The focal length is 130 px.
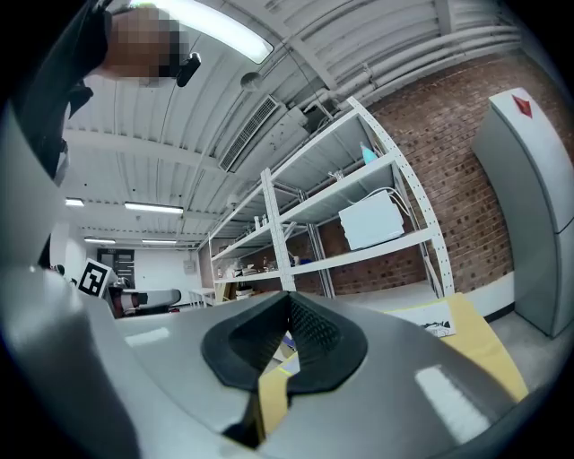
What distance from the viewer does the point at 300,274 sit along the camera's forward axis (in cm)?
170.2

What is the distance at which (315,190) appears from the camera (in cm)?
158.5

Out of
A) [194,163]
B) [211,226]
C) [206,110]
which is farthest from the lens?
[211,226]

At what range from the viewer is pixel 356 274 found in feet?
4.055

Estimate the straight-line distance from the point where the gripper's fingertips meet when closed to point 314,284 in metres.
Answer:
1.625

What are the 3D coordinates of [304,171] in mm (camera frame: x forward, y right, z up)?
(1245, 127, 508)

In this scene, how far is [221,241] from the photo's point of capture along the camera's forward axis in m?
2.681

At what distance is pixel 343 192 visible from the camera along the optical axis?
2.842 ft

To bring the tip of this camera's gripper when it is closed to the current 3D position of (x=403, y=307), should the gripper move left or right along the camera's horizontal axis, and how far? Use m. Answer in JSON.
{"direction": "right", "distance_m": 0.685}

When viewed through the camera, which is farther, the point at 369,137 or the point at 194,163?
the point at 194,163

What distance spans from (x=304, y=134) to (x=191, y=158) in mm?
1622

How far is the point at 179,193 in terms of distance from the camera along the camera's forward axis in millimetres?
2323

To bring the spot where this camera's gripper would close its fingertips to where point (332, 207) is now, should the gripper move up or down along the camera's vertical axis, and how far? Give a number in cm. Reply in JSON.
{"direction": "up", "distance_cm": 19.6}

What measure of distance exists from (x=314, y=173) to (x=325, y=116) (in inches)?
33.84

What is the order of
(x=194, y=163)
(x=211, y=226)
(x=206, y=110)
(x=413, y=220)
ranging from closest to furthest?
(x=413, y=220) → (x=206, y=110) → (x=194, y=163) → (x=211, y=226)

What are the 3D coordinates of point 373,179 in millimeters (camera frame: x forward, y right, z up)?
(781, 537, 292)

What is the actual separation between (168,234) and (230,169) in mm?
4081

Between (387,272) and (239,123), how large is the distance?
241.0 cm

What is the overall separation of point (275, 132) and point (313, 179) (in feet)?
2.480

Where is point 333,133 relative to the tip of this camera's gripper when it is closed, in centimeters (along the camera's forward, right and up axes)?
(73.6, 30.9, 71.2)

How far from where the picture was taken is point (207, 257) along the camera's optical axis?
4.601 meters

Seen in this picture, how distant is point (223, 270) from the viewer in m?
2.357

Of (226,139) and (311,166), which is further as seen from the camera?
(226,139)

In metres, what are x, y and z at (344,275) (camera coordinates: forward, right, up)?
(1.316, 0.563, -0.540)

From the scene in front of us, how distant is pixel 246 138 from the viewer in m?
1.450

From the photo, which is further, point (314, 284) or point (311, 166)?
point (314, 284)

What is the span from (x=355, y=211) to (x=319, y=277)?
1060 millimetres
